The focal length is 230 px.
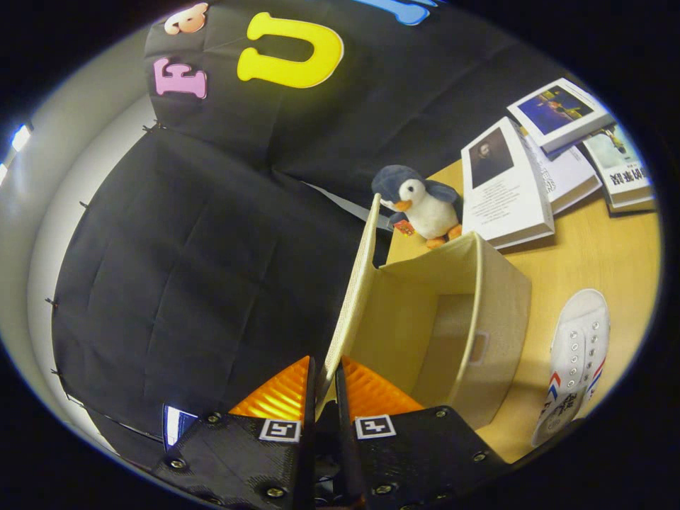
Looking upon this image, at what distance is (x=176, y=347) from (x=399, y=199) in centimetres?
93.9

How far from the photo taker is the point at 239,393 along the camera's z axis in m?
0.732

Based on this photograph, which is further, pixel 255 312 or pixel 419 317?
pixel 255 312

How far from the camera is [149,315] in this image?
640 mm

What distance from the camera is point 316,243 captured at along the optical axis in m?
1.015

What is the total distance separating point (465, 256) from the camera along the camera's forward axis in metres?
0.247

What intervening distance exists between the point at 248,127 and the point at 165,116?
55.7 centimetres

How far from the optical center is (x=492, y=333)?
0.553 ft

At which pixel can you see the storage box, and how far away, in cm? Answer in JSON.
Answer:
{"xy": [486, 319], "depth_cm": 16.6}

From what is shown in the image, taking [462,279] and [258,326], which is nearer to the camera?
[462,279]

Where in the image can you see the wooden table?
(598, 248)

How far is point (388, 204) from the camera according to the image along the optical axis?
1.428 feet

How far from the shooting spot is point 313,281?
983 millimetres

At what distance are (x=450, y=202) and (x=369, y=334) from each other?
31.9cm

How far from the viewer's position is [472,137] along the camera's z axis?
486 millimetres

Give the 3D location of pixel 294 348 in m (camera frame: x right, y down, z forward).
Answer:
(-0.188, 0.452, 0.890)

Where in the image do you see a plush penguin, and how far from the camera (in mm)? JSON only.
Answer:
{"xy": [422, 206], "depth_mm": 425}

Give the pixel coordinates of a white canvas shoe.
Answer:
[578,354]

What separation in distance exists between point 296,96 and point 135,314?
1.062 m

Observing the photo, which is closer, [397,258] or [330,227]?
[397,258]

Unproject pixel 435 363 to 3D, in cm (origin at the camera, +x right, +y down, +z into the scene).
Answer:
(17.4, 21.7, 34.4)
